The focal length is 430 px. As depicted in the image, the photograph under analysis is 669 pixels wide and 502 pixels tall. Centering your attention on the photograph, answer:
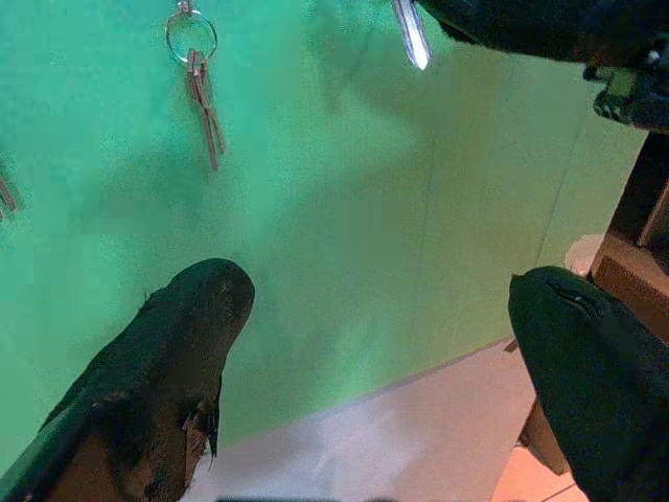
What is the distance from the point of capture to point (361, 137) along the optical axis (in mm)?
212

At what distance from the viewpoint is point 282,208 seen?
21.9 centimetres

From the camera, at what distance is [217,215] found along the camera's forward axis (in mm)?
207

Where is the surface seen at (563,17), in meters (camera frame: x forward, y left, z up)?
(0.119, -0.064, 0.066)

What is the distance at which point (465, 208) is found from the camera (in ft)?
0.890

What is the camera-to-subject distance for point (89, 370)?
0.204 ft

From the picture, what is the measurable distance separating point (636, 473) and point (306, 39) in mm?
176

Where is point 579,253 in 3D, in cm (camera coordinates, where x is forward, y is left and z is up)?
(35.9, -20.5, -0.3)

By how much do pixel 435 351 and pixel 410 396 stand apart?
0.058 m

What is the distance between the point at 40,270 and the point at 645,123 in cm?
23.7

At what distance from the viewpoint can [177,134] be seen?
0.179 meters

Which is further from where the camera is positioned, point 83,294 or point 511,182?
point 511,182

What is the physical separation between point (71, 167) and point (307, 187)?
0.103 metres

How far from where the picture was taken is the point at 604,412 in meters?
0.068

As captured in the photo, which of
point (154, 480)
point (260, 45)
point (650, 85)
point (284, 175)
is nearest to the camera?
point (154, 480)

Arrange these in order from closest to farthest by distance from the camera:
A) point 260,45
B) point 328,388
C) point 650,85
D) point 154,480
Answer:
point 154,480 < point 650,85 < point 260,45 < point 328,388

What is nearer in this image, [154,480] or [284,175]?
[154,480]

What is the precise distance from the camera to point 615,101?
0.134m

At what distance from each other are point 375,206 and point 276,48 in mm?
100

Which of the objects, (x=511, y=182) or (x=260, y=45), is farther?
(x=511, y=182)

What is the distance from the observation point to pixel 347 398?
1.134ft

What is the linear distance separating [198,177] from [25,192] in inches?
2.61

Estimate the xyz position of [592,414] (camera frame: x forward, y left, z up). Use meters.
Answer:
(0.070, -0.042, -0.027)
